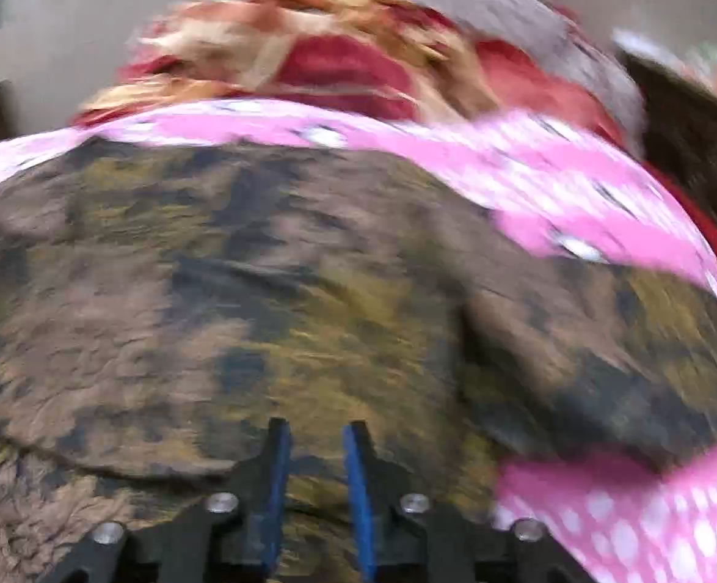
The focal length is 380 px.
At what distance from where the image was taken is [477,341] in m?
0.156

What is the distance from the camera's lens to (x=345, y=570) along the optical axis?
10.4cm

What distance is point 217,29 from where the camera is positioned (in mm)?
496

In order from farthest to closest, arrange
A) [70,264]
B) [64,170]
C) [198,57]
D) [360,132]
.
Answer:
[198,57], [360,132], [64,170], [70,264]

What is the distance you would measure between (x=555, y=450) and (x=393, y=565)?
0.292ft

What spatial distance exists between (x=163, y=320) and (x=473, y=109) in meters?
0.683

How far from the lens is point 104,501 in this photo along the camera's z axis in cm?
10.7

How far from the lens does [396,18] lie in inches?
23.48

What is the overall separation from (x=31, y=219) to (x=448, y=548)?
32.9 centimetres

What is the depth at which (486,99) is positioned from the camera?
2.074ft

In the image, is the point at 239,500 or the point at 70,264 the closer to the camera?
the point at 239,500

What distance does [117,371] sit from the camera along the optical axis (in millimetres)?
144

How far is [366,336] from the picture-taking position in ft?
0.535

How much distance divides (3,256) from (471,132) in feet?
1.519

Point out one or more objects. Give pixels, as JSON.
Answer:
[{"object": "pink blanket", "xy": [634, 528]}]

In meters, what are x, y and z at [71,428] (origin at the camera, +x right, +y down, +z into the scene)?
(-0.127, 0.058, 0.122)

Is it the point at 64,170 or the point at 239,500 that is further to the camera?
the point at 64,170

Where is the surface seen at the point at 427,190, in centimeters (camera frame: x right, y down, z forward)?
(4.2, -6.1, 21.7)
